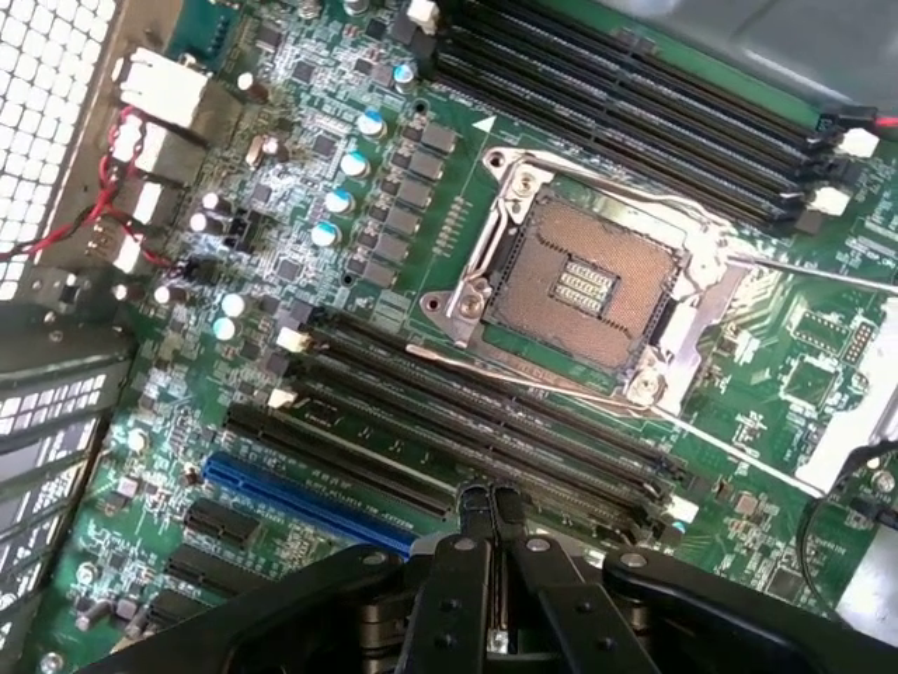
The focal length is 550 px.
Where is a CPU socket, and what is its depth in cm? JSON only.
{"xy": [619, 281], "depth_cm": 19.8}
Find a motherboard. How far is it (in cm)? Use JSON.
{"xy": [510, 245], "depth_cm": 19.9}
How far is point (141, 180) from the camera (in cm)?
18.5
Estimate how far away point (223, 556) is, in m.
0.215
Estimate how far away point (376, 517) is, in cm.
21.3
